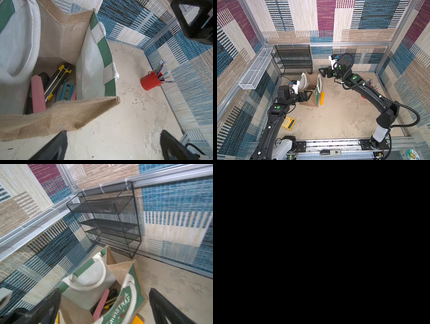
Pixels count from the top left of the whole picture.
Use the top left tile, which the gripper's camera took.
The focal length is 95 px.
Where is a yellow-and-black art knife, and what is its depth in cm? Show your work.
Pixel: (57, 80)
Edge pixels: (44, 96), (69, 63)
Apparent size = √((69 − 44)² + (96 − 63)²) = 41 px
True size ≈ 13.5 cm
Distance = focal length × true size / apparent size = 95 × 13.5 / 41 = 31.3 cm
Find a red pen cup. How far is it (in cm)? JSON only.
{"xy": [150, 82], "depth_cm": 60.2}
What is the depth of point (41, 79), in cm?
29.2
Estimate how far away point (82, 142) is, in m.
0.31
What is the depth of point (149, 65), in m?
0.84
